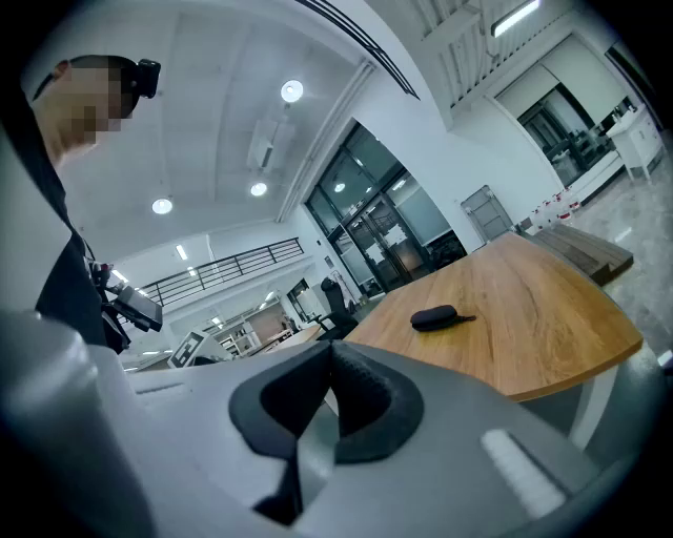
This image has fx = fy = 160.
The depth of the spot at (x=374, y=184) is 3600 millimeters.
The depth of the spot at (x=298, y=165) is 4234 millimeters.
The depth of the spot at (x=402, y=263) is 3856 millimeters.
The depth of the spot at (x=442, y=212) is 2611 millimeters.
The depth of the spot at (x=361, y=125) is 3245 millimeters.
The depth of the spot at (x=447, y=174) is 2274 millimeters.
